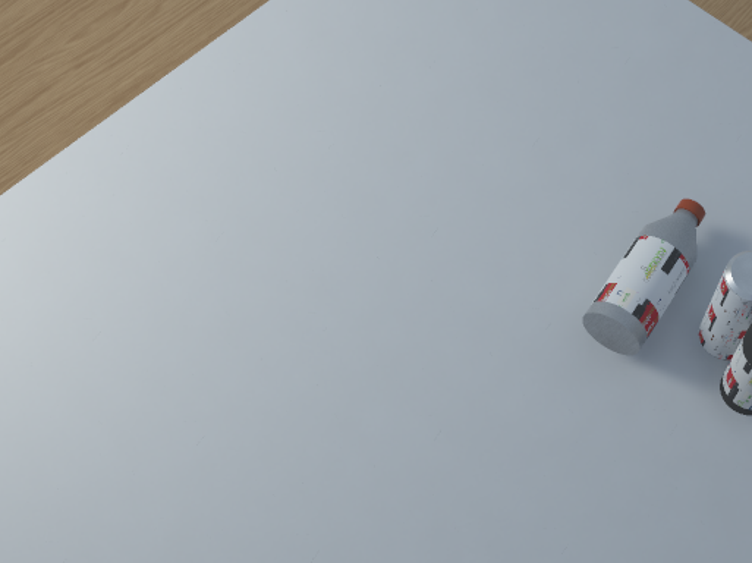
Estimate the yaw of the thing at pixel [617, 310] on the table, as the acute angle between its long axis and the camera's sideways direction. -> 55°
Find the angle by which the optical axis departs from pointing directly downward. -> 29°
